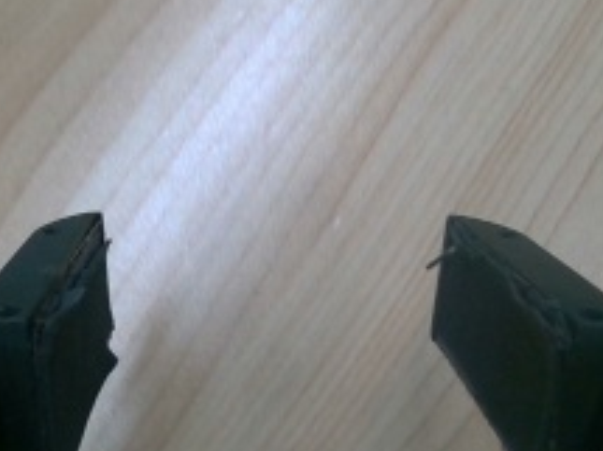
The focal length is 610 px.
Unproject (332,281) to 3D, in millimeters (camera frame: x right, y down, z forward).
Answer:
(7, 13, 143)

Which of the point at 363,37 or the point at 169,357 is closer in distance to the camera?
the point at 169,357

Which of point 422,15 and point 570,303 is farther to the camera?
point 422,15

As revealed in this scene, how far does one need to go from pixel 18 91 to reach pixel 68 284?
8.3cm

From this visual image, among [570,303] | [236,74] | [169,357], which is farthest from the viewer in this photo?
[236,74]

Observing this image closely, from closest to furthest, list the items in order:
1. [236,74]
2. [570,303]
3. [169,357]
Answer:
[570,303] < [169,357] < [236,74]

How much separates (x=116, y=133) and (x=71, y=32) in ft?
0.098

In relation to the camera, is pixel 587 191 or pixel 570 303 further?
pixel 587 191

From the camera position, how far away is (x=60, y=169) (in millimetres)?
142

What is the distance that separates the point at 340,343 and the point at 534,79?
0.084 m

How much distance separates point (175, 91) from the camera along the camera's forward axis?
5.94 inches

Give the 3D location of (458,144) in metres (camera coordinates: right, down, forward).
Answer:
(0.038, -0.020, 0.156)

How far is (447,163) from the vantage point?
15.4 cm

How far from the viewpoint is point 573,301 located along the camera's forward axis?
0.273 ft

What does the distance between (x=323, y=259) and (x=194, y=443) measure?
2.02 inches

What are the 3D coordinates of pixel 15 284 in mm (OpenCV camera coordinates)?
(-39, 8, 78)

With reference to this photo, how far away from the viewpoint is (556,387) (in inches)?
3.15

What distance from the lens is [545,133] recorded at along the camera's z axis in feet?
0.525

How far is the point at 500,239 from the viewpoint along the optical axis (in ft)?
0.334

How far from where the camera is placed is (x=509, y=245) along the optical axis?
0.099m

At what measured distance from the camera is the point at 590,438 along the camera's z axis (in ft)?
0.269

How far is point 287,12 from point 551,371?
114 mm

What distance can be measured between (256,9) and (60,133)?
0.194 feet
